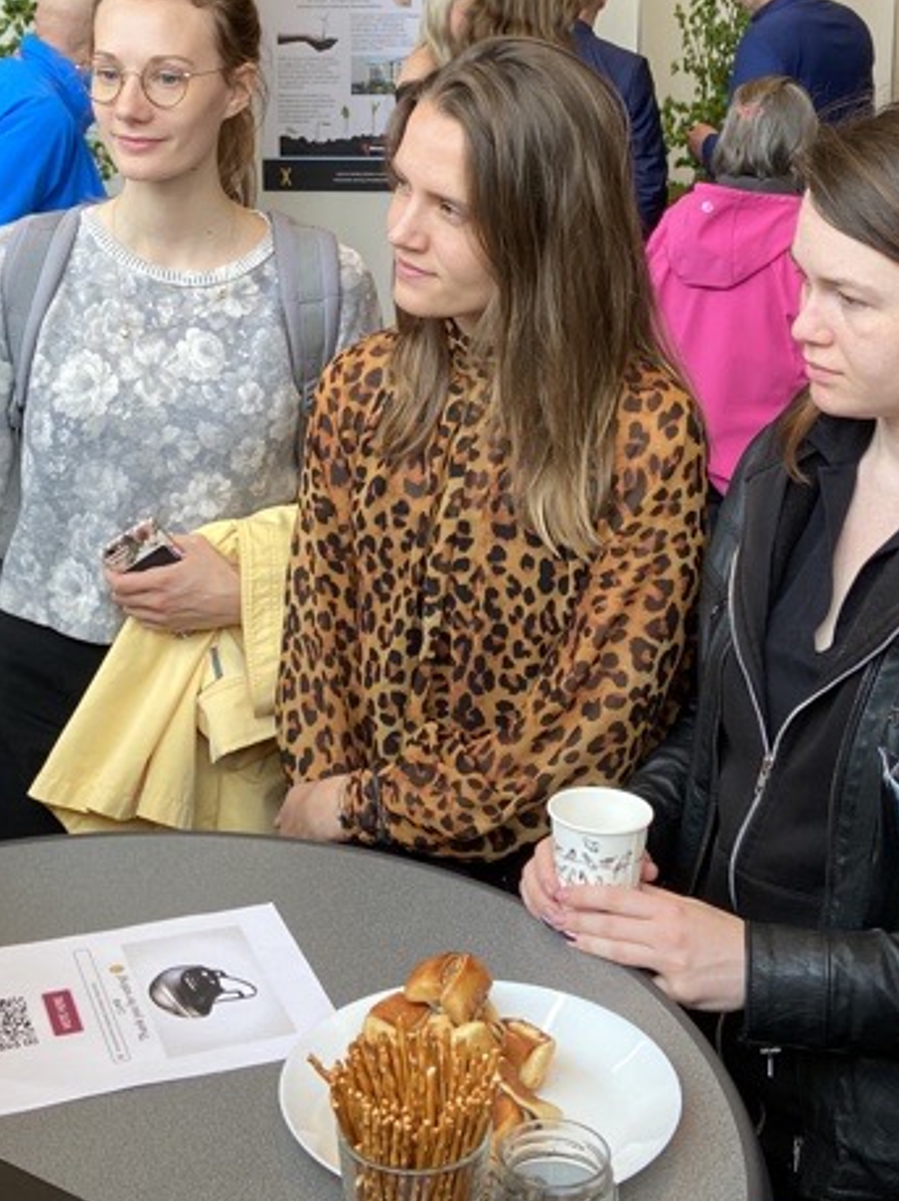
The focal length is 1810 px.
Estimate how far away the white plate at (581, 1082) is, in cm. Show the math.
Endpoints: (277, 1079), (683, 1090)
Actual size ≈ 29.2 cm
Size in the image = √((683 - 277)² + (1090 - 1079)²) = 406 px
Depth = focal length × actual size / size in the image = 1810 × 29.2 / 406 = 130.2 cm
